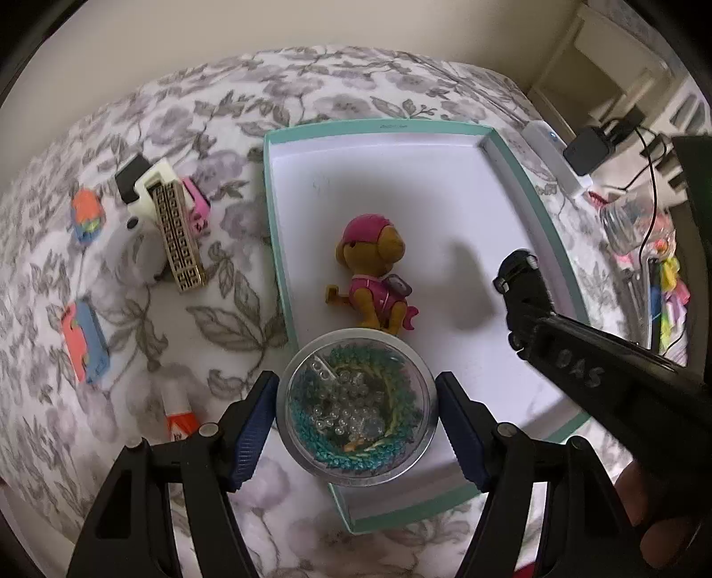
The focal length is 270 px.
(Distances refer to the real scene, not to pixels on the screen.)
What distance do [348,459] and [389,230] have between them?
123 mm

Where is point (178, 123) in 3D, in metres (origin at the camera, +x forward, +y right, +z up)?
(0.216, -0.206, 0.213)

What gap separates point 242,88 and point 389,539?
47.5 centimetres

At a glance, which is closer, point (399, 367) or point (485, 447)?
point (485, 447)

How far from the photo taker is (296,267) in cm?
18.4

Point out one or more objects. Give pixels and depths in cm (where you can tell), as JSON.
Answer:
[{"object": "gold-patterned box", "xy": [178, 236], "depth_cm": 15.4}, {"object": "teal-rimmed white tray", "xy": [378, 129], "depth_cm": 20.7}, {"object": "pink-and-brown toy dog", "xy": [374, 276], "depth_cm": 16.5}, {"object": "glue tube", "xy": [178, 414], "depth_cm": 13.8}, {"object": "black box", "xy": [131, 176]}]

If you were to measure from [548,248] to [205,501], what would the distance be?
283 millimetres

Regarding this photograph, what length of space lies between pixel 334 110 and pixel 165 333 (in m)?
0.265

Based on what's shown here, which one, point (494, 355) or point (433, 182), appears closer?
point (494, 355)

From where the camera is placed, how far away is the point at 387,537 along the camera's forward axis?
0.140 metres

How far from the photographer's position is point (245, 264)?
184 millimetres

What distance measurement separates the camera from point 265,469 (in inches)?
5.89

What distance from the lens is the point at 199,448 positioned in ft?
0.211

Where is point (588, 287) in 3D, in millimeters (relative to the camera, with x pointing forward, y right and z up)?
(215, 252, 19)

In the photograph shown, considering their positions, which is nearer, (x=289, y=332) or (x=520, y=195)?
(x=289, y=332)

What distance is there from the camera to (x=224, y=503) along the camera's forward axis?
48 millimetres

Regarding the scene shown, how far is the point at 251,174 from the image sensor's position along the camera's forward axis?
204 millimetres

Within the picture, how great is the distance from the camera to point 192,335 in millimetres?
167
